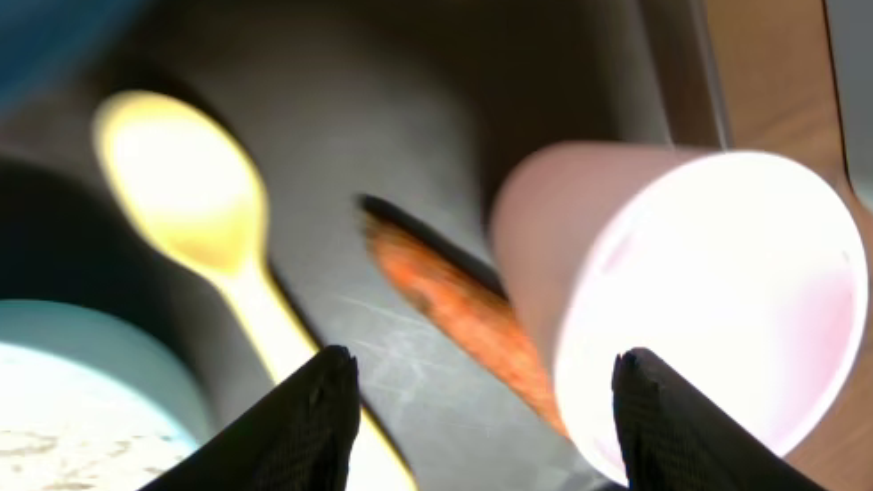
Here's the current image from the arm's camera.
1. Fingertips to the pale yellow spoon: how far? No need to be exact.
That's about 110 mm.
